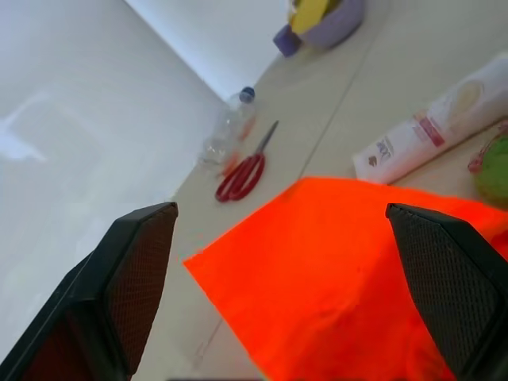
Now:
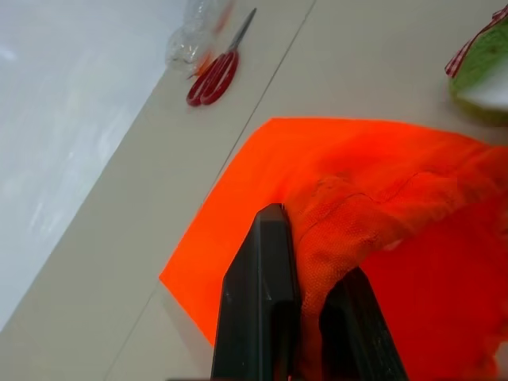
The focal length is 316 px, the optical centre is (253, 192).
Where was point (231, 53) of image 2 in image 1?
[257, 156]
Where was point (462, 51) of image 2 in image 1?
[480, 153]
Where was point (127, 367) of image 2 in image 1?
out of view
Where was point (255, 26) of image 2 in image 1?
[279, 134]
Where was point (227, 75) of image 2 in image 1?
[255, 175]
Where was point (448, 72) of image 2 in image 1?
[471, 169]
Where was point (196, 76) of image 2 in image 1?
[224, 175]
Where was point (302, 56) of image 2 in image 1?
[327, 159]
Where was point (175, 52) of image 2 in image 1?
[206, 155]
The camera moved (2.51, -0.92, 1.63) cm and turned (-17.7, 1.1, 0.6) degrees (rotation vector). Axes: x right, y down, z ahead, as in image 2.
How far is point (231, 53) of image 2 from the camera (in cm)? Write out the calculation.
Match in image 1: (257, 156)
Lens distortion: small
Corrected for the turn = (257, 156) rotated by (17.7, -1.1, -0.6) degrees = (250, 50)
Parallax in x = 250 - 231 = 19 px
Pixels from centre = 250 - 253 = -3 px
Depth = (focal length × move right - pixels from centre × move ahead) / parallax = (316 × 2.51 - (-3) × 1.63) / 19 = (793.16 - (-4.89)) / 19 = 798.05 / 19 = 42.0 cm
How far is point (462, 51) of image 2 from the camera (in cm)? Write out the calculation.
Match in image 1: (480, 153)
Lens distortion: small
Corrected for the turn = (480, 153) rotated by (17.7, -1.1, -0.6) degrees = (490, 45)
Parallax in x = 490 - 462 = 28 px
Pixels from centre = 490 - 253 = 237 px
Depth = (focal length × move right - pixels from centre × move ahead) / parallax = (316 × 2.51 - 237 × 1.63) / 28 = (793.16 - 386.31) / 28 = 406.85 / 28 = 14.5 cm
